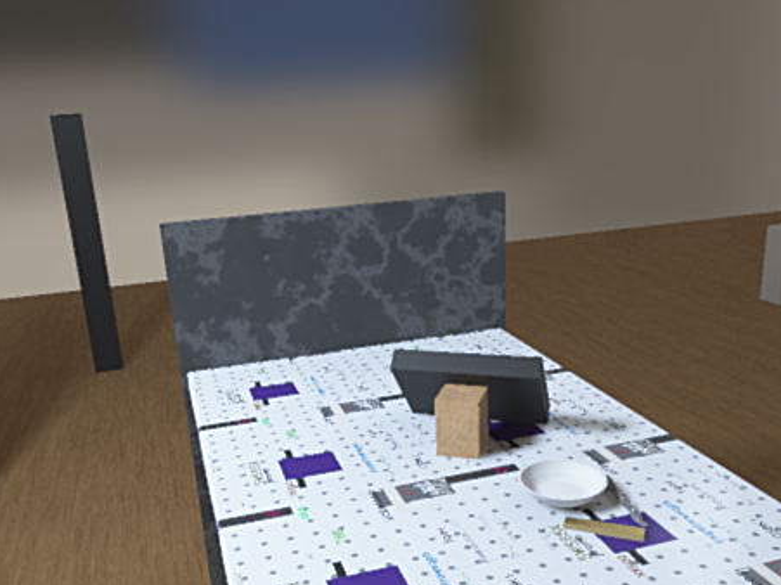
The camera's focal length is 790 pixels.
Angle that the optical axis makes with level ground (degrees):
14
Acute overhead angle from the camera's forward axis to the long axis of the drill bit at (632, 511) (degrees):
6
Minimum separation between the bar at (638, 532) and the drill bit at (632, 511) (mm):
8
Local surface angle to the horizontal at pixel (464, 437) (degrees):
90
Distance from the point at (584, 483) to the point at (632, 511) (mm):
64
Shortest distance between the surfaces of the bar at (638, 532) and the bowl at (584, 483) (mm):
12
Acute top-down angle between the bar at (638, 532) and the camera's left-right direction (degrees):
22
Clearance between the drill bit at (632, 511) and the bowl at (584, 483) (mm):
12
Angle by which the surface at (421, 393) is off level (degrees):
48
